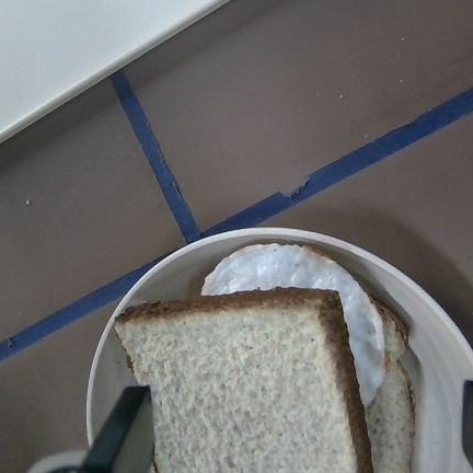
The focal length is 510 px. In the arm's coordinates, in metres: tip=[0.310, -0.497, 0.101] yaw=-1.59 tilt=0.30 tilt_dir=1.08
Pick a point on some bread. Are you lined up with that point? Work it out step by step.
Bread: pixel (250, 375)
Where the gripper would land: (326, 357)
Offset right in the image: about -0.034 m
Offset up in the image: about -0.012 m
Image right, in the arm's axes = (cos(yaw), sin(yaw)) = (cos(-1.59), sin(-1.59)) = (-0.019, -1.000)
Image up, in the arm's axes = (-sin(yaw), cos(yaw)) = (1.000, -0.019)
Move = offset right * image right + offset up * image up = -0.034 * (-0.019, -1.000) + (-0.012) * (1.000, -0.019) = (-0.011, 0.034) m
Target = tip + move = (0.310, -0.497) + (-0.011, 0.034) = (0.299, -0.463) m
Length of the move = sqrt((-0.011)^2 + 0.034^2) = 0.036 m
Lined up (within 0.02 m)? 0.036 >= 0.02, so no
